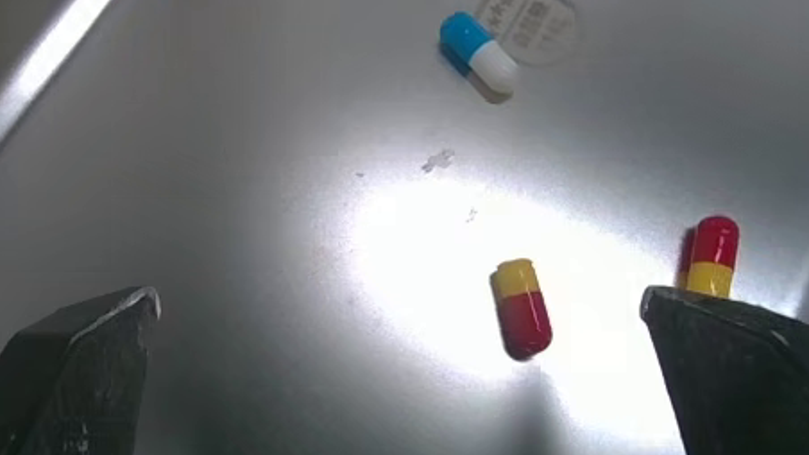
From where the picture was taken, the red-yellow capsule is about 0.132 m away.
The longest visible dimension of the red-yellow capsule is 0.018 m.
